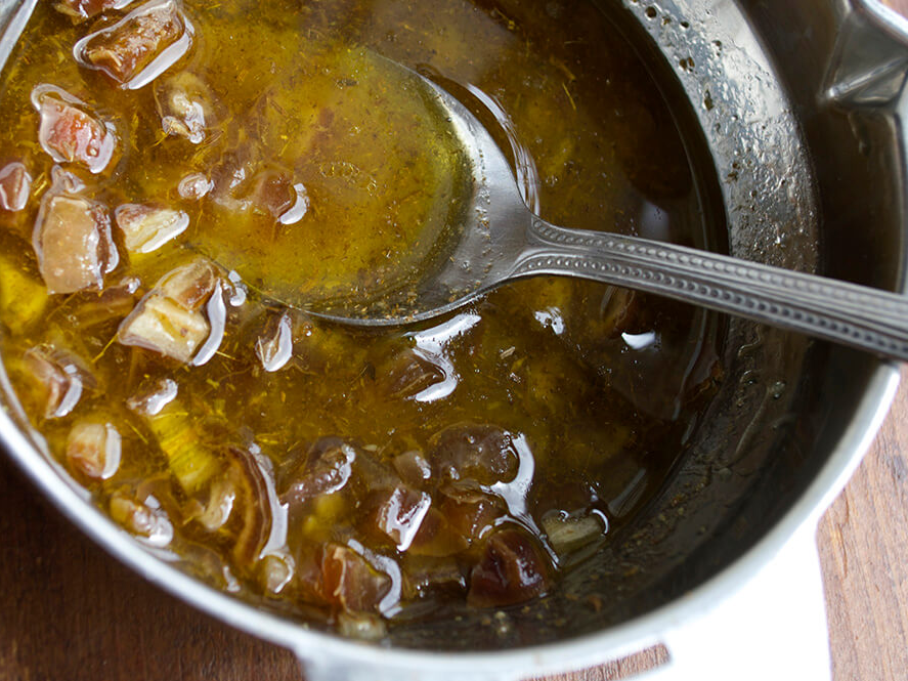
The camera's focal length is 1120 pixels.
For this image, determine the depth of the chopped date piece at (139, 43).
16.7 centimetres.
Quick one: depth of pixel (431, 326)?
17.1 centimetres.
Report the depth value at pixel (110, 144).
16.6 centimetres.
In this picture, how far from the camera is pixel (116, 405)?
15.9 centimetres.
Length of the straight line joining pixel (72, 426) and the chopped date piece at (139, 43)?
5.7 centimetres.
